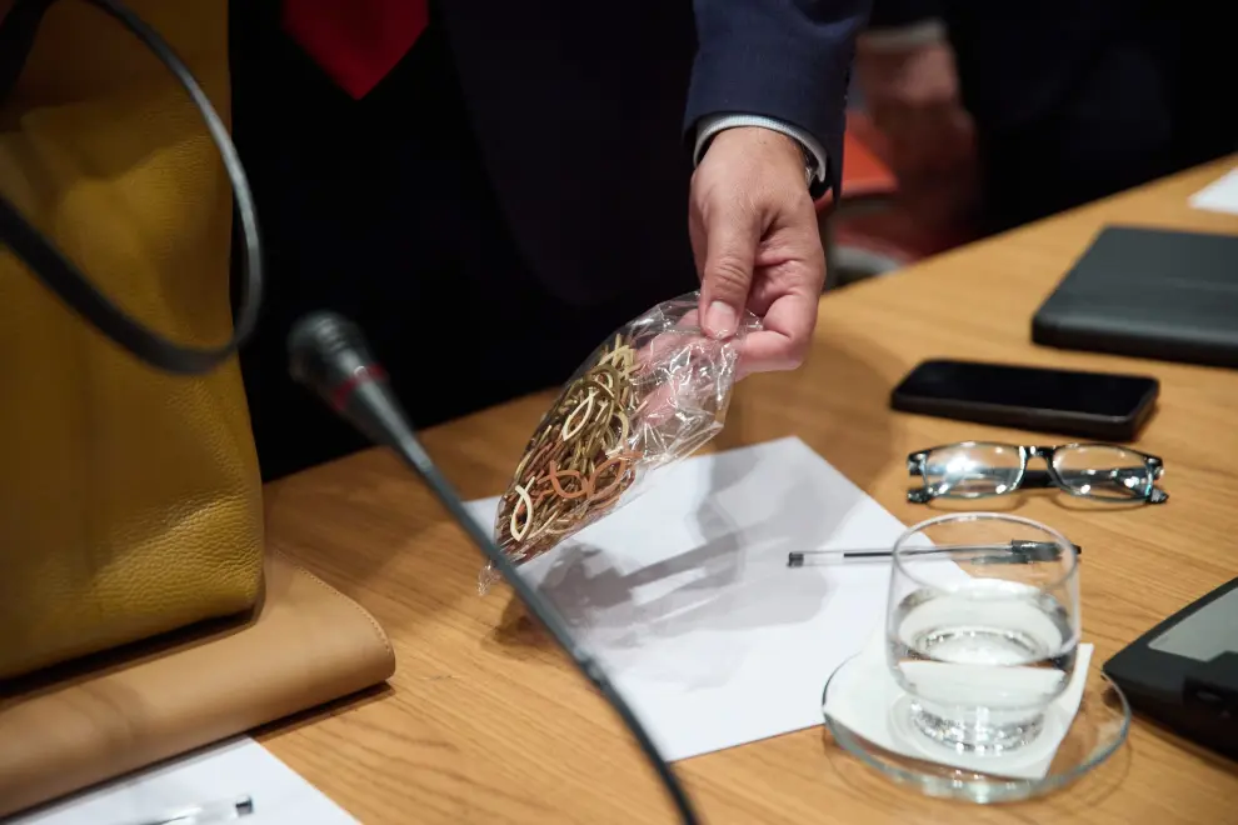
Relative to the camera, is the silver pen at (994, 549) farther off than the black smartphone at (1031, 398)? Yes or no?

No.

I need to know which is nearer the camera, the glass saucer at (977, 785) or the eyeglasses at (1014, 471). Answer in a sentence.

Of the glass saucer at (977, 785) and the eyeglasses at (1014, 471), the camera is closer to the glass saucer.

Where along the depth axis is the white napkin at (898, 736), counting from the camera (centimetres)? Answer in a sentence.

The white napkin at (898, 736) lies at roughly 98.7 centimetres from the camera.

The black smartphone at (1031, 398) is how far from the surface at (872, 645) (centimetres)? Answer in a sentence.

The distance of the surface at (872, 645) from the black smartphone at (1031, 398) is about 29.0 centimetres.

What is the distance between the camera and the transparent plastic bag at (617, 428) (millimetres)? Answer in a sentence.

The transparent plastic bag at (617, 428) sits 1098 millimetres from the camera.

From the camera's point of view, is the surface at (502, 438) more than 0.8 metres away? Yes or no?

Yes.

